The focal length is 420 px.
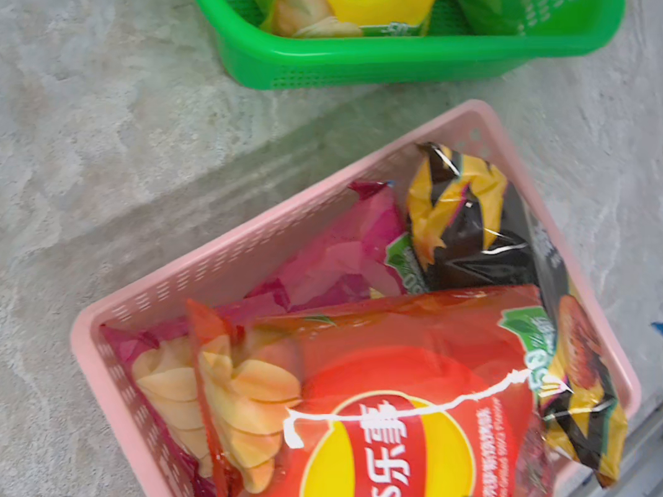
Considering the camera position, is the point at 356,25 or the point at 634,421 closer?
the point at 356,25

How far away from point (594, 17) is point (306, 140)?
0.258 metres

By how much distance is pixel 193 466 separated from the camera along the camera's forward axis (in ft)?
0.799

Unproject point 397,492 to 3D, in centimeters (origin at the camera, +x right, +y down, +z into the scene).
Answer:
(2.7, 9.7, 17.7)

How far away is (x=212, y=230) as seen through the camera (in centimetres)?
32.8

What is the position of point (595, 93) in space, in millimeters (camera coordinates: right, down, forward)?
(290, -161, 531)

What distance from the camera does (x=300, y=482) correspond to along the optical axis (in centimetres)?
16.4

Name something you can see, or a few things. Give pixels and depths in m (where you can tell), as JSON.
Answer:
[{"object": "magenta bag", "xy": [327, 262], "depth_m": 0.269}, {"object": "green basket", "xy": [397, 62]}, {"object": "pink basket", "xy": [141, 299], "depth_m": 0.240}, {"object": "black bag", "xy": [474, 222], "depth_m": 0.264}]

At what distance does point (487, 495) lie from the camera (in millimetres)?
193

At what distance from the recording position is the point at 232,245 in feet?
0.865

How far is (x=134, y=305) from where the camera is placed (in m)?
0.238

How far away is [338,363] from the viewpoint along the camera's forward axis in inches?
6.85

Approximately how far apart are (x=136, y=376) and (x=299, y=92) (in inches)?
10.65

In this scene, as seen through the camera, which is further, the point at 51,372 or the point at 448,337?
the point at 51,372

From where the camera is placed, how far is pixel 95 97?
31.3 cm

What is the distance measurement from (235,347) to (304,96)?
0.274m

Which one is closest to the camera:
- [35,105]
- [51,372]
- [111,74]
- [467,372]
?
[467,372]

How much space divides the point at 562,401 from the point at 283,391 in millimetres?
189
